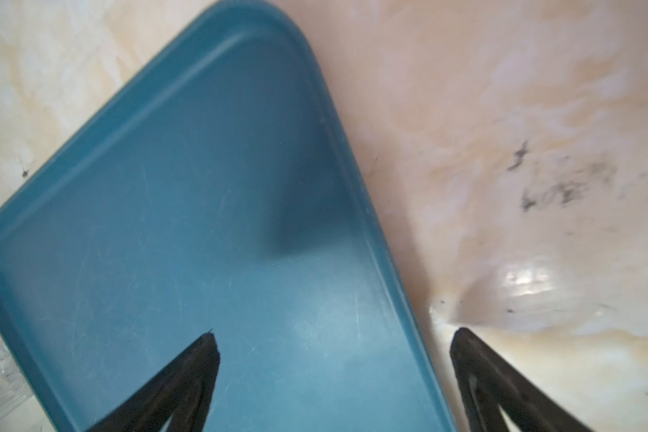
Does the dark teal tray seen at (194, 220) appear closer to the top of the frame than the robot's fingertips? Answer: Yes.
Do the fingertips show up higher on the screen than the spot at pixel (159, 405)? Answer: Yes.
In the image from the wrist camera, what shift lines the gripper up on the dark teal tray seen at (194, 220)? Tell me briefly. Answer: 80 millimeters left and 22 millimeters up in the tool frame.
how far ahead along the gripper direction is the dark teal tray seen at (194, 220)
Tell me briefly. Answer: Roughly 55 millimeters.
